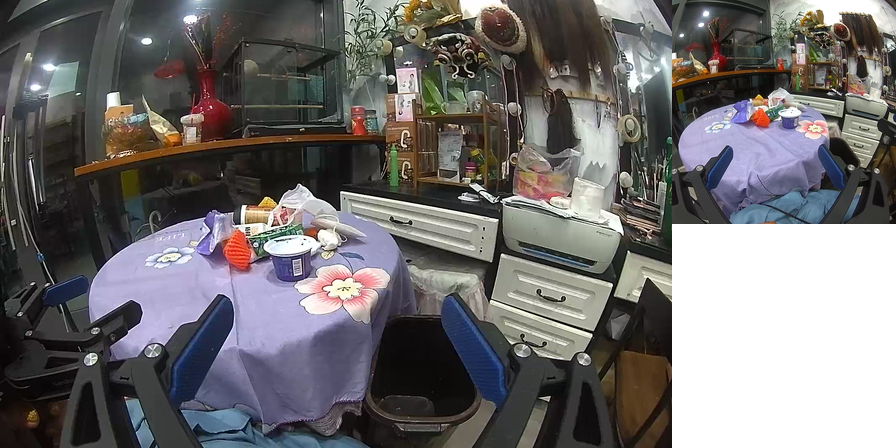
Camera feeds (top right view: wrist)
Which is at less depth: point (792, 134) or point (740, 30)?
Point (792, 134)

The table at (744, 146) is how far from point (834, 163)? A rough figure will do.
0.29 metres

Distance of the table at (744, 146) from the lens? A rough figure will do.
0.30 metres

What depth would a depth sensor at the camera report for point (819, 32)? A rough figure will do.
0.88 metres

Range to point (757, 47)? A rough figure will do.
1.46 metres

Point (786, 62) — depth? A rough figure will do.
1.36 metres

